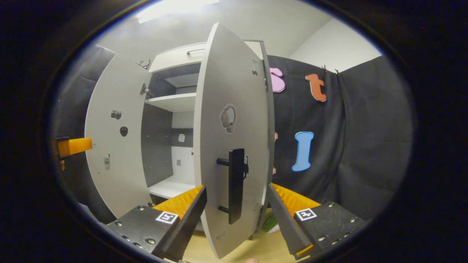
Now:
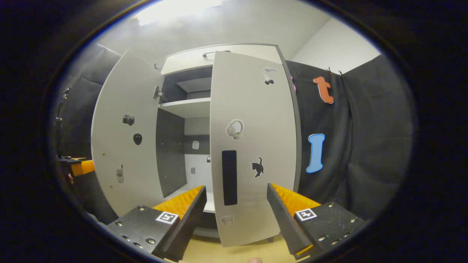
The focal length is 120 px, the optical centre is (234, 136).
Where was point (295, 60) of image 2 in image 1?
[291, 57]
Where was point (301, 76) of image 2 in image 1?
[292, 72]
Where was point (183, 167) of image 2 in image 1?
[169, 158]
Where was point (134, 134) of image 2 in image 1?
[121, 127]
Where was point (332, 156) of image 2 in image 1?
[321, 155]
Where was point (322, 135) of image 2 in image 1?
[310, 133]
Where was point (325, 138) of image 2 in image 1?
[314, 136]
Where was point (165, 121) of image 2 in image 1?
[152, 114]
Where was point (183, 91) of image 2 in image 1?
[171, 86]
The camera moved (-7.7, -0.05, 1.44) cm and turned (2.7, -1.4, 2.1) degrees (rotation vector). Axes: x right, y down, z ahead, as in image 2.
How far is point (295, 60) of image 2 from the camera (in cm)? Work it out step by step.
Match in image 1: (291, 57)
Lens distortion: too large to triangulate
Depth ≈ 156.2 cm
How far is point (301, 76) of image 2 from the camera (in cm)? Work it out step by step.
Match in image 1: (292, 72)
Lens distortion: too large to triangulate
Depth ≈ 73.3 cm
